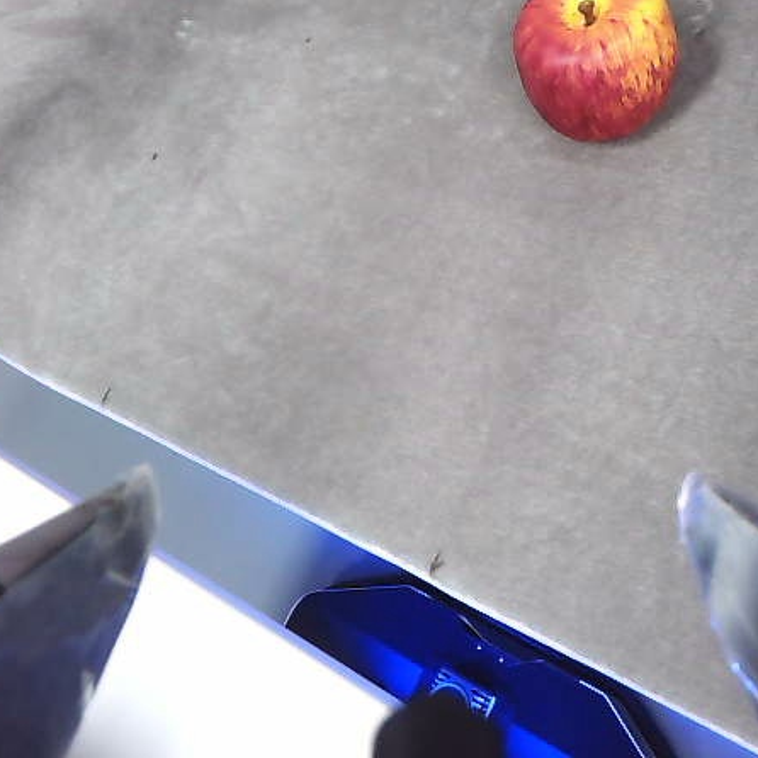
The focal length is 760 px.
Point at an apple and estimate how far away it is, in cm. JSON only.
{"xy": [593, 31], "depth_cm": 33.0}
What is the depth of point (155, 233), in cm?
46.2
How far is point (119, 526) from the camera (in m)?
0.114
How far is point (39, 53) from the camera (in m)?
0.566
